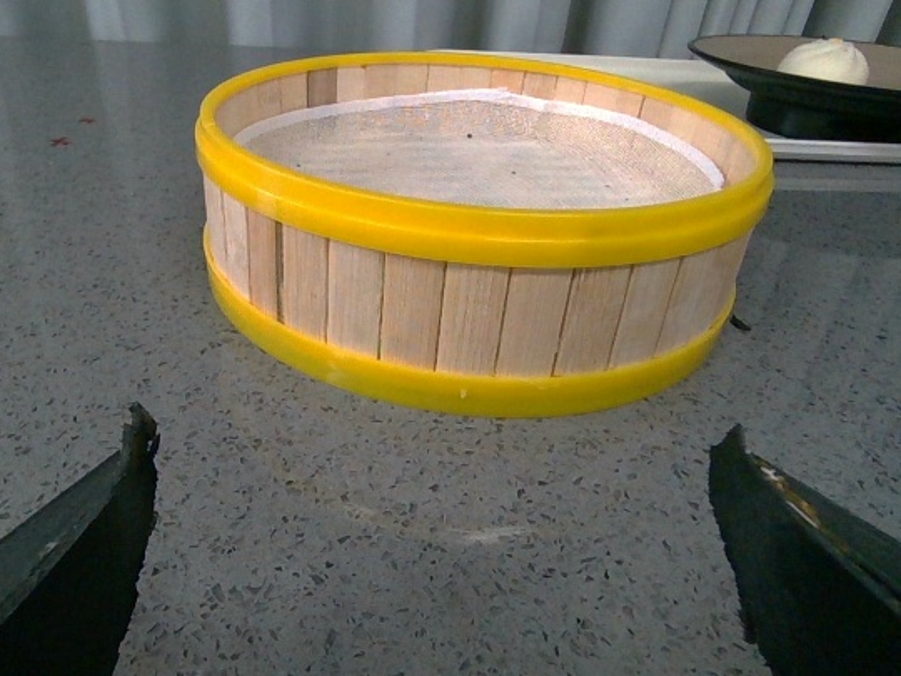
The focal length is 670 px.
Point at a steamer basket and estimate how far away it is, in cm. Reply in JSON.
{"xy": [406, 299], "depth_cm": 18.9}
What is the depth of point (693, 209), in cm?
18.6
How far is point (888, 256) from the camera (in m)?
0.322
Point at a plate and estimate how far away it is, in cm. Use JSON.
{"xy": [803, 107], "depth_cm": 44.4}
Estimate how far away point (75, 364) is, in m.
0.218
